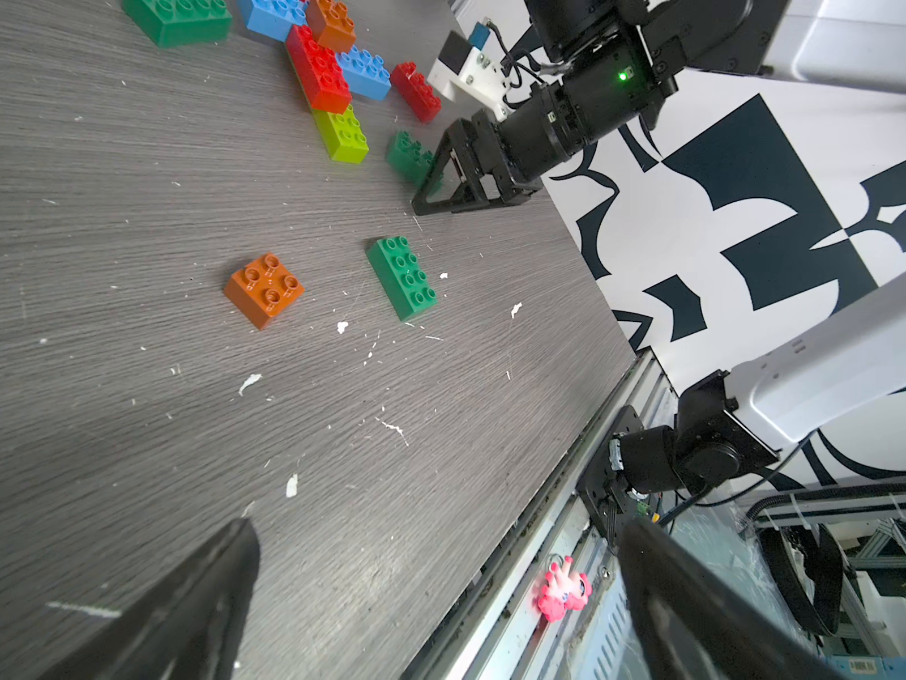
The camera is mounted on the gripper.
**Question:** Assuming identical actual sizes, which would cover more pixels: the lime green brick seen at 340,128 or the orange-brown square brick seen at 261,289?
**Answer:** the orange-brown square brick

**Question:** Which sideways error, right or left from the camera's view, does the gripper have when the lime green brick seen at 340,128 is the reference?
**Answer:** right

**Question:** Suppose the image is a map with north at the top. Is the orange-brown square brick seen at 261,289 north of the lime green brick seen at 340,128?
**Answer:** no

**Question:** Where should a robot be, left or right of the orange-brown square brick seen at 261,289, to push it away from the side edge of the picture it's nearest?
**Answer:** left

